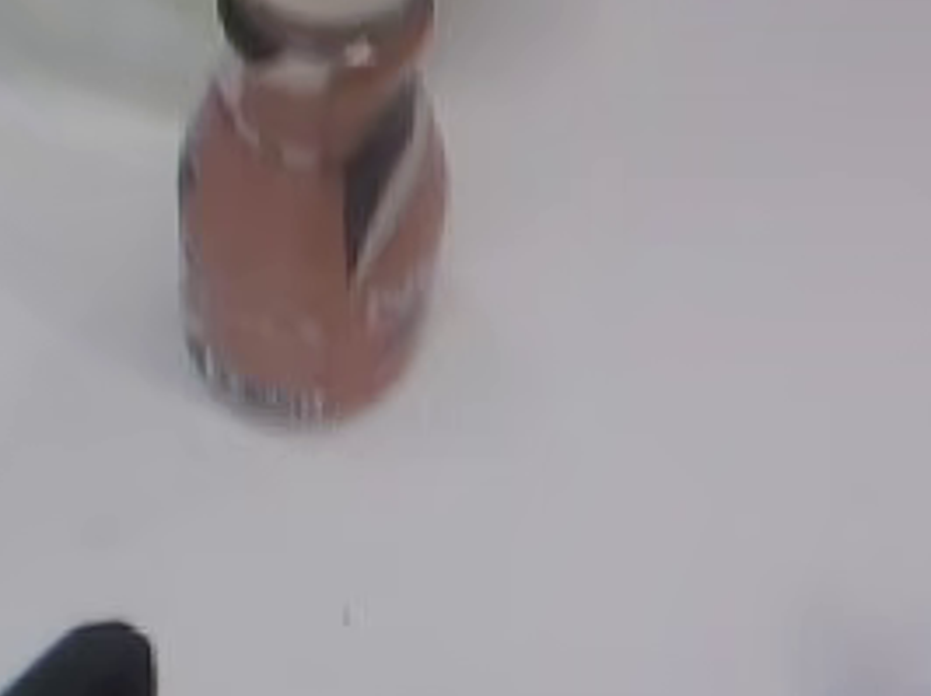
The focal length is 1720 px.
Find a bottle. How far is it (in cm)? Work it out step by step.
Pixel: (313, 180)
Edges: (194, 122), (432, 122)
Size in the image = 432 - 194 = 238 px
Actual size: about 4.5 cm
Distance from the camera = focal length * actual size / size in the image = 1720 * 4.5 / 238 = 32.5 cm
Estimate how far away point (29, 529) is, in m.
0.39
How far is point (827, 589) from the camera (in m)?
0.41
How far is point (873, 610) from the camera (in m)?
0.41
